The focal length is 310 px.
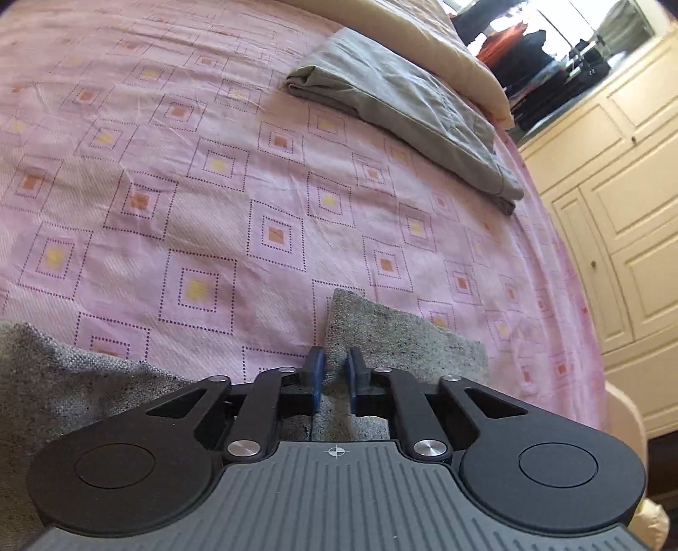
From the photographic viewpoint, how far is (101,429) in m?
0.053

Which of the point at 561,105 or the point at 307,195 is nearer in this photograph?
the point at 307,195

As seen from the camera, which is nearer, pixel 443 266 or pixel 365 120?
pixel 443 266

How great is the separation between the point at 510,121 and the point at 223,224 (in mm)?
835

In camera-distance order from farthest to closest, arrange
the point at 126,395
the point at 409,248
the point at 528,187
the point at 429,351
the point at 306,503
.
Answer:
the point at 528,187 > the point at 409,248 > the point at 429,351 > the point at 126,395 > the point at 306,503

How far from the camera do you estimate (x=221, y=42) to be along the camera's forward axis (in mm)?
244

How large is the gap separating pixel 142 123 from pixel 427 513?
238 millimetres

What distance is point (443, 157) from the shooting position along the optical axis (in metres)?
0.325

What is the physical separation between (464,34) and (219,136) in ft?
7.097

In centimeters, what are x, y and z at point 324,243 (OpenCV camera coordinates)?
(-0.6, -2.5, 19.2)

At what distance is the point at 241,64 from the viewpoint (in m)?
0.240

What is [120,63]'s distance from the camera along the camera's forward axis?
0.170 m

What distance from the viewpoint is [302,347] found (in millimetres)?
154

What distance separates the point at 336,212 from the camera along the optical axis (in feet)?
0.688

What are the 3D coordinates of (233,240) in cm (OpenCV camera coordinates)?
(-5.4, -2.3, 16.2)

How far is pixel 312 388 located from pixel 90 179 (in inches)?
6.43

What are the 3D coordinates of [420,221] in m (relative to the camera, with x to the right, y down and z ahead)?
(0.072, -0.053, 0.256)

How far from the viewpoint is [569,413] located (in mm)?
263

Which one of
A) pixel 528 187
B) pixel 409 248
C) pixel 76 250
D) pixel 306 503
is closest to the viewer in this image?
pixel 306 503

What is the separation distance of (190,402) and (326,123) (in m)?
0.251

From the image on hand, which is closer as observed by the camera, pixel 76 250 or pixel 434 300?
pixel 76 250

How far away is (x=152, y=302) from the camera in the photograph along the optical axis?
0.416 feet

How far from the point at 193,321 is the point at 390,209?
172 mm
